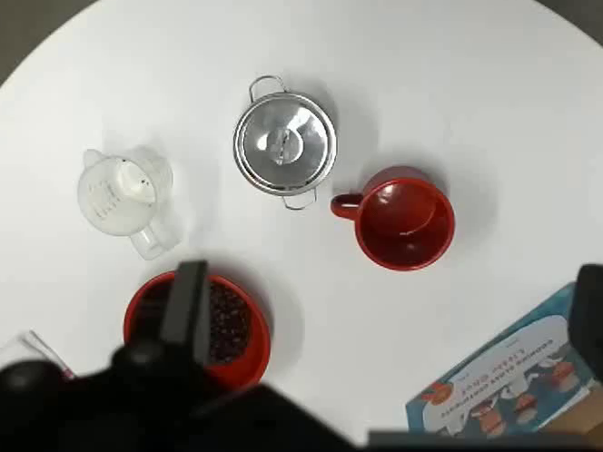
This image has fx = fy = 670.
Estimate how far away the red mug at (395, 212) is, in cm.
63.8
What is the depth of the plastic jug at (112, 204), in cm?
66.2
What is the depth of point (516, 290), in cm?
70.6
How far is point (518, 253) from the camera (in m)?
0.695
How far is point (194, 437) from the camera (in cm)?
9.4
